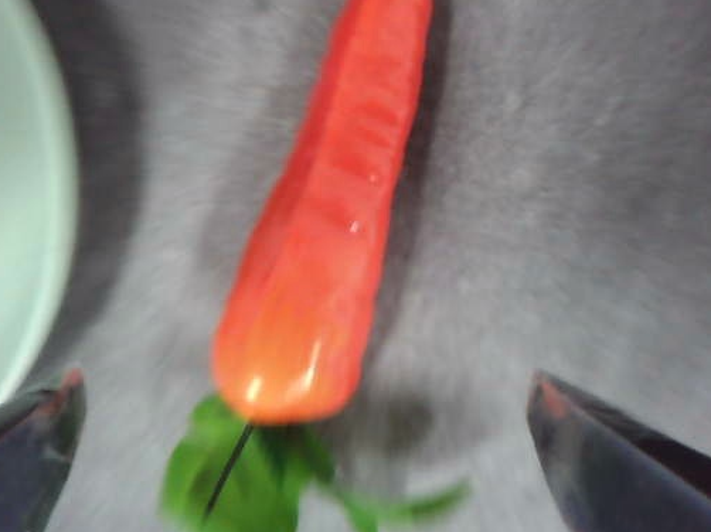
Operator: How far should the hand move laterally to line up with the carrot at (327, 210)?
Robot: right: 0.2 inches
Operator: Advance the TCP 4 inches along its approach direction: would it remain short of the carrot at (327, 210)? Write 1 for yes and 0 for no.
Robot: 0
Operator: How should the TCP move vertically in its camera image, up or down, to point straight at the carrot at (327, 210)?
Robot: up
